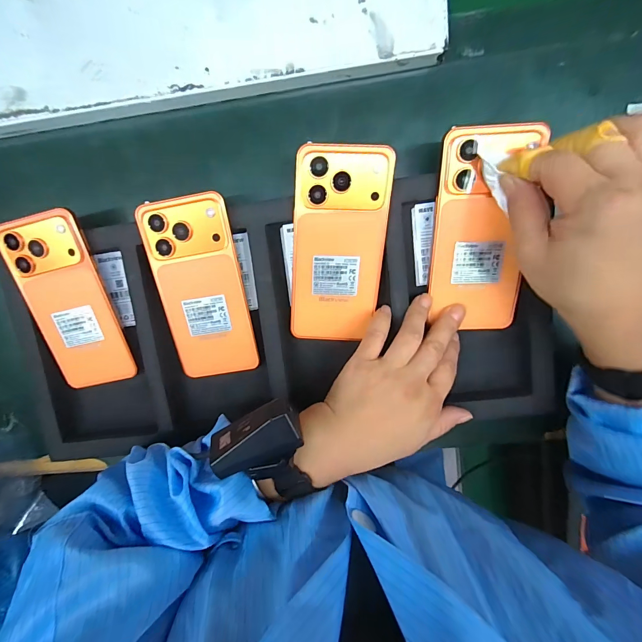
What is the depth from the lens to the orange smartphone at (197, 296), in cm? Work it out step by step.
Edge pixels: (177, 197), (218, 375)
Physical span parallel to the image plane ≈ 16.4 cm
Span in the image = √((218 − 177)² + (375 − 197)²) = 183 px
Focal length ≈ 340 px
Distance = focal length × physical span / span in the image = 340 × 16.4 / 183 = 30.5 cm
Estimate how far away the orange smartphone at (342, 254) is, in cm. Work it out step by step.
Edge pixels: (346, 143), (336, 340)
Physical span parallel to the image plane ≈ 16.6 cm
Span in the image = √((346 − 336)² + (340 − 143)²) = 197 px
Distance = focal length × physical span / span in the image = 340 × 16.6 / 197 = 28.6 cm
